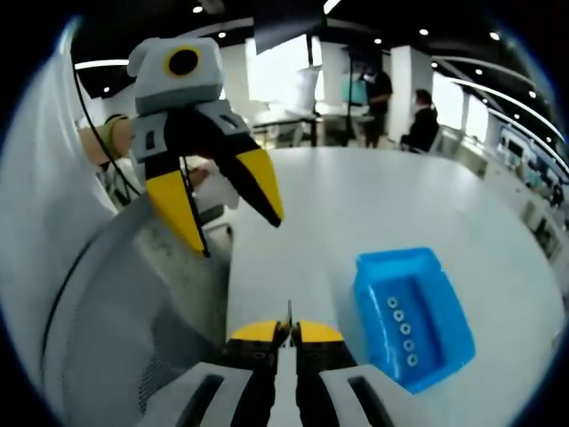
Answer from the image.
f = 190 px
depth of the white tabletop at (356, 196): 41 cm.
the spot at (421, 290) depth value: 21 cm.
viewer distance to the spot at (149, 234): 19 cm.
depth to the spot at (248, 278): 25 cm.
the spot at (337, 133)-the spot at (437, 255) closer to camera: The spot at (437, 255).
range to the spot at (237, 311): 21 cm.
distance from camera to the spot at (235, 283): 25 cm.
